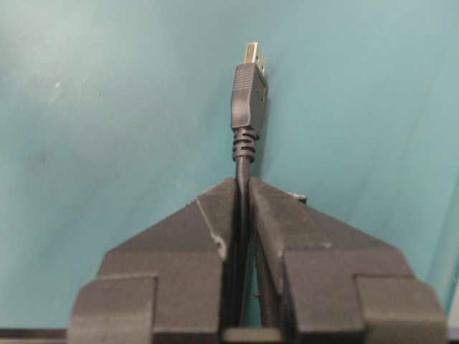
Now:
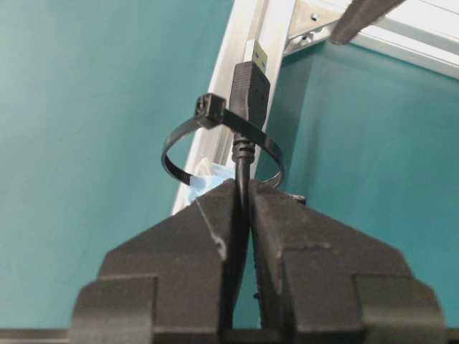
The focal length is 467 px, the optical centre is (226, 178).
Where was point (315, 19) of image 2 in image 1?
out of view
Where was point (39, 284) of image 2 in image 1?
out of view
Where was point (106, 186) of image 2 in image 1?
hidden
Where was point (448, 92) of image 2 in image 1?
out of view
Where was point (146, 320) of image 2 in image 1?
on the gripper
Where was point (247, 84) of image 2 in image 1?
moved
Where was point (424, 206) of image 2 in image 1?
out of view
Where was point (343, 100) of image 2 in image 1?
out of view
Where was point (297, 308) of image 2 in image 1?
on the gripper
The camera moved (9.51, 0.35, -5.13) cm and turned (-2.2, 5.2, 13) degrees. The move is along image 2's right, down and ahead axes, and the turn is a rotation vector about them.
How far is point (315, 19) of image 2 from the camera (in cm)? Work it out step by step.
Same point in image 1: out of view, so can't triangulate
Depth ≈ 23.3 cm
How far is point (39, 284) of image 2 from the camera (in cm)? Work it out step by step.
Same point in image 1: out of view, so can't triangulate
Depth ≈ 19.2 cm
